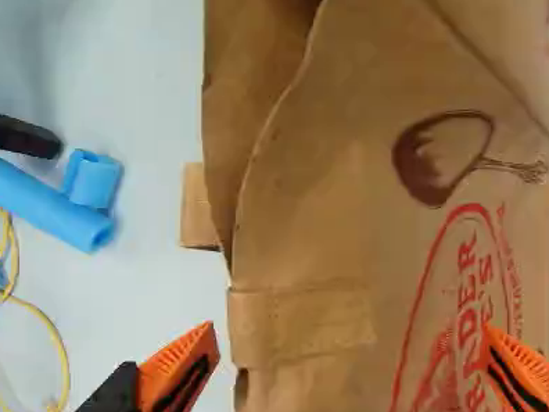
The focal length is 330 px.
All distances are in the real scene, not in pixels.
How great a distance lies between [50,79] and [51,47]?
0.048 meters

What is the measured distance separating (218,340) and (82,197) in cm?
26.5

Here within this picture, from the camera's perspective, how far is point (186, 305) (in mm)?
478

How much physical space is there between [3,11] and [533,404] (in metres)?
0.880

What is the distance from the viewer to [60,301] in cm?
58.7

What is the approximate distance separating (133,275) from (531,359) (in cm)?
51.3

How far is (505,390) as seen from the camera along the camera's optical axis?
0.121 meters

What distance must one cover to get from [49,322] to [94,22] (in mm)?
461

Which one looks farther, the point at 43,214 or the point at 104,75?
the point at 104,75

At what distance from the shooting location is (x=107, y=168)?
1.723ft

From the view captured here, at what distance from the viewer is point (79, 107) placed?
23.19 inches

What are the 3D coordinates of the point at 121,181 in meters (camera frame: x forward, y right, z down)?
(0.543, -0.212, -0.030)

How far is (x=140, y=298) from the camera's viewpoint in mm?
514

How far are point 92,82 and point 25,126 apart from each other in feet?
0.360

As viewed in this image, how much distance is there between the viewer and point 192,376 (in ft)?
0.503

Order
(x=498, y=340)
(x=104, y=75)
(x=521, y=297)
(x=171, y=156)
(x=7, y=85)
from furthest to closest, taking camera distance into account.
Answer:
(x=7, y=85) > (x=104, y=75) > (x=171, y=156) > (x=521, y=297) > (x=498, y=340)

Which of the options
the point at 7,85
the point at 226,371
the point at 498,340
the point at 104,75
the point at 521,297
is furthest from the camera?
the point at 7,85

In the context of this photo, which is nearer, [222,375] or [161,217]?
[222,375]

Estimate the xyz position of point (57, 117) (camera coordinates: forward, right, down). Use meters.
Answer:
(0.610, -0.320, -0.127)

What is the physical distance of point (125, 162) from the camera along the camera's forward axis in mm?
542

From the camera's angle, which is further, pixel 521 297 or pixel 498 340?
pixel 521 297

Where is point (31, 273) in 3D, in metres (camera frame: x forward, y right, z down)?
(0.620, -0.389, 0.117)

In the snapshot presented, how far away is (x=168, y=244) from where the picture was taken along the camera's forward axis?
1.637 ft
